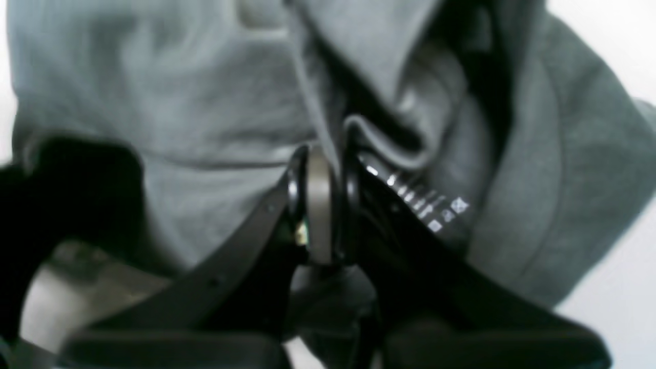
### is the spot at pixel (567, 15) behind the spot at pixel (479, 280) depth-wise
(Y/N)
Y

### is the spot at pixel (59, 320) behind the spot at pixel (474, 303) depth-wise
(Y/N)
Y

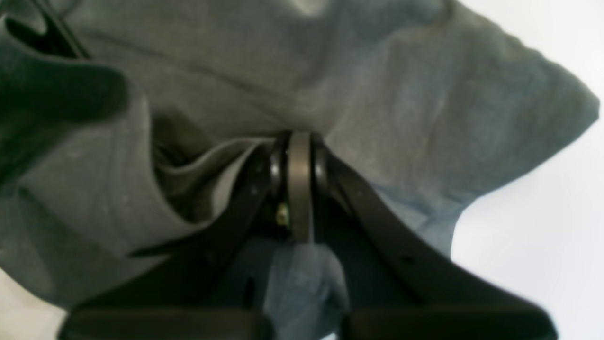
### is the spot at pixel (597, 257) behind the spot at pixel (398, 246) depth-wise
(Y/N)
Y

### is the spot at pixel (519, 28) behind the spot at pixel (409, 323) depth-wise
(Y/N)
Y

